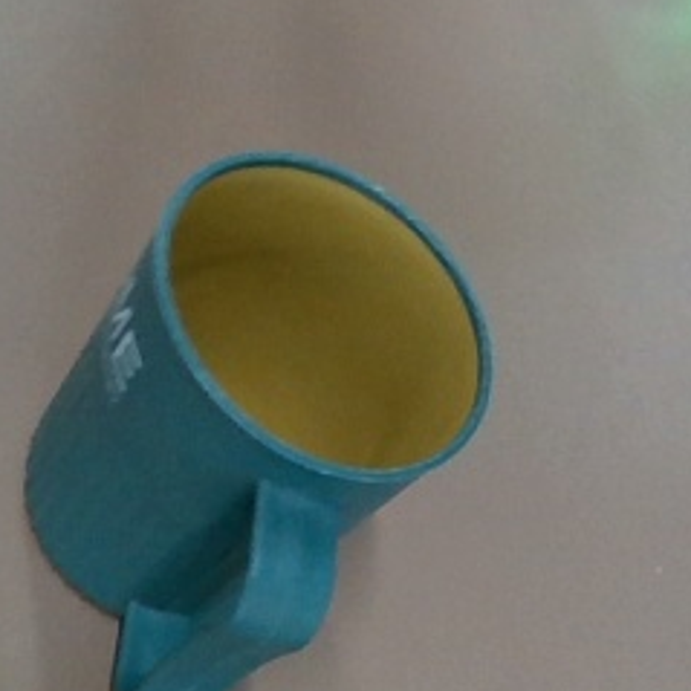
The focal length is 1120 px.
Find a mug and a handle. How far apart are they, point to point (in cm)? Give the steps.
Mug: at (284, 362), depth ≈ 29.1 cm
Handle: at (183, 663), depth ≈ 23.0 cm
Gap across the image ≈ 6.0 cm
Depth gap = 29.1 − 23.0 = 6.1 cm
Distance = √(gap across the image² + depth gap²) = √(6.0² + 6.1²) = 8.6 cm
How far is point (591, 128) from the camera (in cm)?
53.6
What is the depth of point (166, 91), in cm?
38.9
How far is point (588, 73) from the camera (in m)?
0.565
